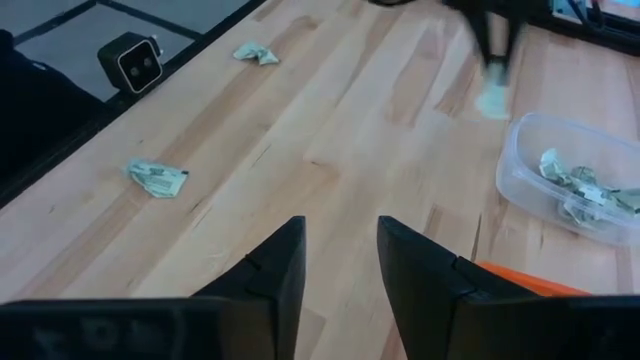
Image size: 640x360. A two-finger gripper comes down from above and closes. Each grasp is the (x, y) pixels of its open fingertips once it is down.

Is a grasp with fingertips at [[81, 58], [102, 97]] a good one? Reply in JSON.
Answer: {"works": false, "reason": "slips"}

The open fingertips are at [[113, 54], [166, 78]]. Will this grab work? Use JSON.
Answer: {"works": true}

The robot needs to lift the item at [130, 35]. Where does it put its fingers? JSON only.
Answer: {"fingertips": [[96, 70], [173, 69]]}

